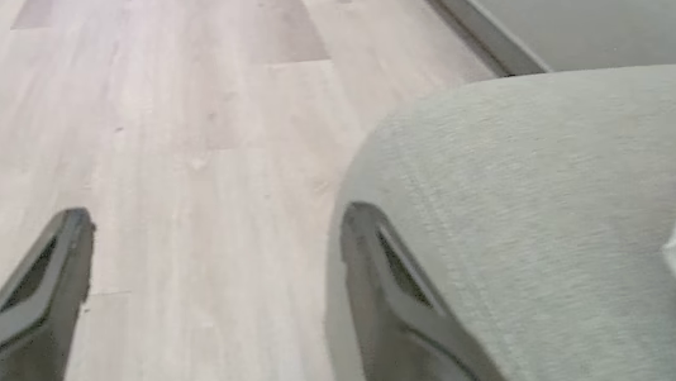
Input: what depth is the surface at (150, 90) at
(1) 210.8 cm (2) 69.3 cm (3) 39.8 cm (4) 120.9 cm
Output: 4
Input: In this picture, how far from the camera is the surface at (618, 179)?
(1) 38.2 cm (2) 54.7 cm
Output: 1
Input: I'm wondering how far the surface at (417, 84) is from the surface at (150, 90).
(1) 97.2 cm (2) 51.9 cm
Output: 2
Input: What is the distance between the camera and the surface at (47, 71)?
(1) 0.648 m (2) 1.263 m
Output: 2
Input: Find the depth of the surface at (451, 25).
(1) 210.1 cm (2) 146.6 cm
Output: 2
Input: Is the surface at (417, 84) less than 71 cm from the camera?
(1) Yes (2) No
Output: 2
